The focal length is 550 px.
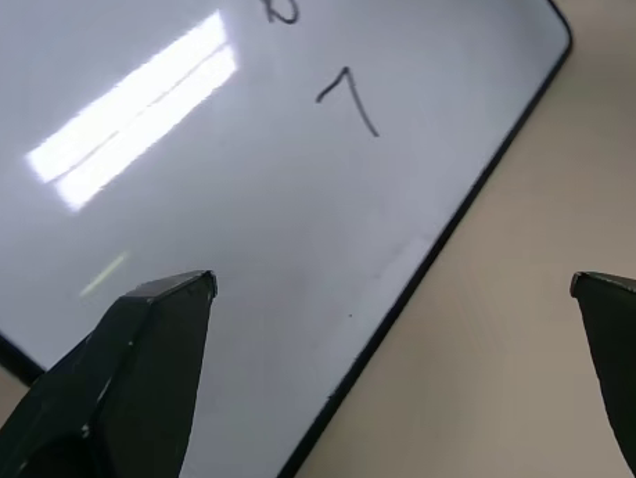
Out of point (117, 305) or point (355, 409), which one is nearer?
point (117, 305)

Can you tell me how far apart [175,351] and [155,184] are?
91 mm

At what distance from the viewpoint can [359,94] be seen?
0.681 feet

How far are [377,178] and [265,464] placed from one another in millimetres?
107

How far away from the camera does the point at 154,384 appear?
7.4 centimetres

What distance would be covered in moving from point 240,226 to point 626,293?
117 millimetres

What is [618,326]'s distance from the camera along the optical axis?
8.5 cm

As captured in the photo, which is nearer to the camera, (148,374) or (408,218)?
(148,374)

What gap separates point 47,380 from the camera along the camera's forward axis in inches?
2.61

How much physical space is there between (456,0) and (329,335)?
0.156m

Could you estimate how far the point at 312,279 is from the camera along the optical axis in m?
0.182

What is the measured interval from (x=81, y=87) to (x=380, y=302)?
0.383 feet

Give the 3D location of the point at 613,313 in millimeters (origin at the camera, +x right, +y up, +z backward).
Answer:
(49, -12, -87)

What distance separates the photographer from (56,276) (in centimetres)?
14.5

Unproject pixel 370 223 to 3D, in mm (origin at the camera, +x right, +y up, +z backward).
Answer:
(19, 5, -199)

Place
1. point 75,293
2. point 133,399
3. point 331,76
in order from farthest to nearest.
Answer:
1. point 331,76
2. point 75,293
3. point 133,399

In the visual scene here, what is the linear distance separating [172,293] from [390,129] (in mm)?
146

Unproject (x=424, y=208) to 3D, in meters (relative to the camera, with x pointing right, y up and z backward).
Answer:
(0.042, 0.012, -0.212)

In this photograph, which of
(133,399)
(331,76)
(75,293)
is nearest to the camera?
(133,399)

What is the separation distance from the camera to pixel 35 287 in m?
0.143

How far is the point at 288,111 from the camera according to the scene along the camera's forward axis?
0.191 m

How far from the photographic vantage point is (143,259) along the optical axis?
0.157 meters
